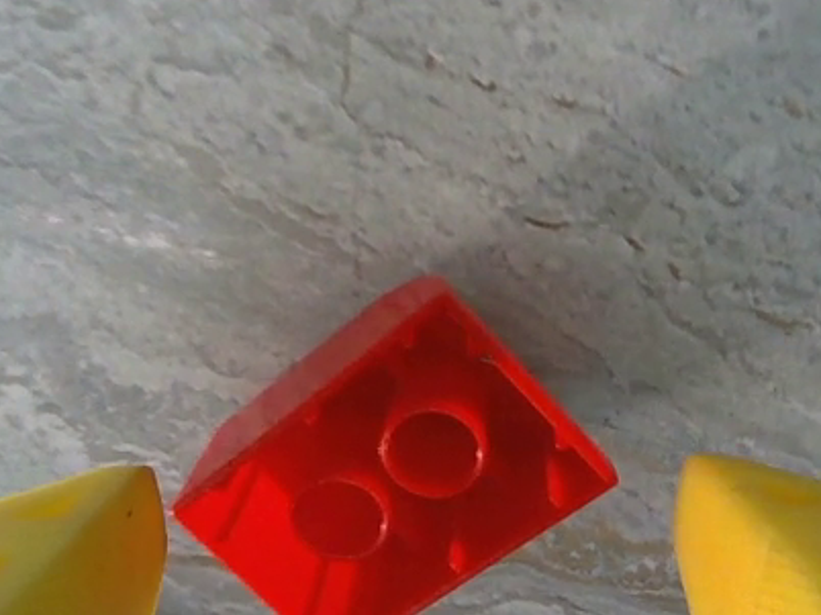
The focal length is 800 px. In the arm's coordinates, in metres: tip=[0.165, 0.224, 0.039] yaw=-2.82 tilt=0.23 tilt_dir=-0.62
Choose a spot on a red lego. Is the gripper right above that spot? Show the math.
Red lego: at (393, 493)
Going straight down, the gripper lands at: (424, 482)
Error right in the picture ≈ -0.004 m
Error up in the picture ≈ -0.003 m
Picture right, in the arm's axes = (cos(yaw), sin(yaw)) = (cos(-2.82), sin(-2.82)) = (-0.949, -0.316)
Picture up, in the arm's axes = (-sin(yaw), cos(yaw)) = (0.316, -0.949)
Move = error right × picture right + error up × picture up = -0.004 × (-0.949, -0.316) + (-0.003) × (0.316, -0.949) = (0.003, 0.004) m
New position = tip + move = (0.165, 0.224) + (0.003, 0.004) = (0.168, 0.228) m
Length of the move = √(0.003² + 0.004²) = 0.005 m
Lined up (within 0.02 m)? 0.005 < 0.02, so yes
